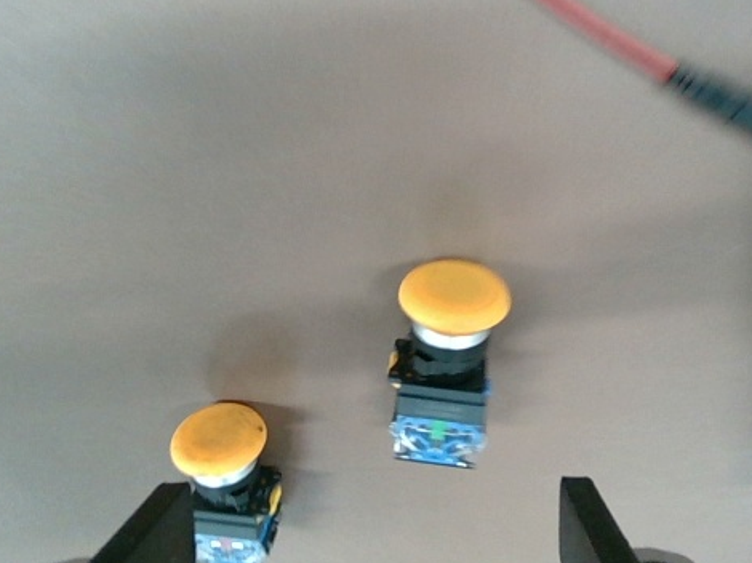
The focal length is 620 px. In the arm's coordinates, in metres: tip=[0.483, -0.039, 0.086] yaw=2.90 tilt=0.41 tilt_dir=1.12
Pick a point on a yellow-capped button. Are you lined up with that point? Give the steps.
Yellow-capped button: pixel (455, 296)
Where the gripper would land: (407, 342)
Gap right in the picture ≈ 0.017 m
Gap up in the picture ≈ 0.019 m
Picture right, in the arm's axes = (cos(yaw), sin(yaw)) = (cos(2.90), sin(2.90)) = (-0.971, 0.239)
Picture up, in the arm's axes = (-sin(yaw), cos(yaw)) = (-0.239, -0.971)
Move = gap right × picture right + gap up × picture up = 0.017 × (-0.971, 0.239) + 0.019 × (-0.239, -0.971) = (-0.021, -0.014) m
Target = tip + move = (0.483, -0.039) + (-0.021, -0.014) = (0.462, -0.053) m
Length of the move = √((-0.021)² + (-0.014)²) = 0.025 m
Lined up (within 0.02 m)? 0.025 ≥ 0.02, so no
